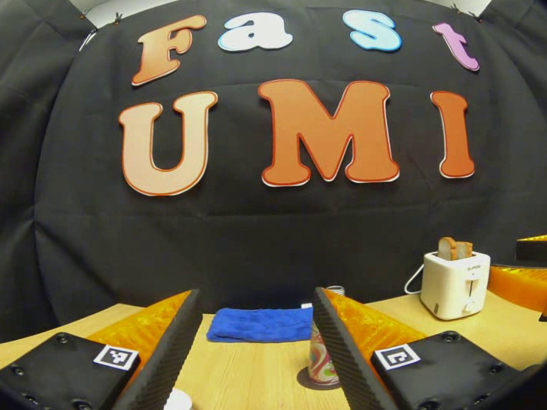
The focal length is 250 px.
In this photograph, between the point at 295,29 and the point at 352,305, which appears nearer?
the point at 352,305

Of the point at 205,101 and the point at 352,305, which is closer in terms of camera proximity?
the point at 352,305

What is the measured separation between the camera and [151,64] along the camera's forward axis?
61.3 centimetres

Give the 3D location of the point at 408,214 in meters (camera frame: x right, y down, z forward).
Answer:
(0.365, 0.034, 0.593)

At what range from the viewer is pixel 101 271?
61.1 centimetres

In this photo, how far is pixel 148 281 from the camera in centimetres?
63.6

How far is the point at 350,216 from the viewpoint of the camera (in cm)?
60.0

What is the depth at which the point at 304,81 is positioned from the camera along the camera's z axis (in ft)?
1.955

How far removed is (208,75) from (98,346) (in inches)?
29.58

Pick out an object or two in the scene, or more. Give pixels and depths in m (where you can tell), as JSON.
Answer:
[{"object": "patterned water bottle", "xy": [322, 361]}, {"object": "folded blue towel", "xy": [260, 324], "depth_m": 0.540}, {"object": "white toaster", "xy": [455, 283]}, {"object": "wooden table", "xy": [252, 400]}]

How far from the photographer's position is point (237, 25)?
1.983 feet

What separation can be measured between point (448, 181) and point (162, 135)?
0.838 meters

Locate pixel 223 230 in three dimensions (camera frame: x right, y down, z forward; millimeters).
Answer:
(-129, 76, 627)

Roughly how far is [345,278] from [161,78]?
0.862 metres

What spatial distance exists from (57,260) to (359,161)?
979mm

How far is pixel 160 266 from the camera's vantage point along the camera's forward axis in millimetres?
635

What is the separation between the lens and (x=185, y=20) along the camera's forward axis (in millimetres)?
602
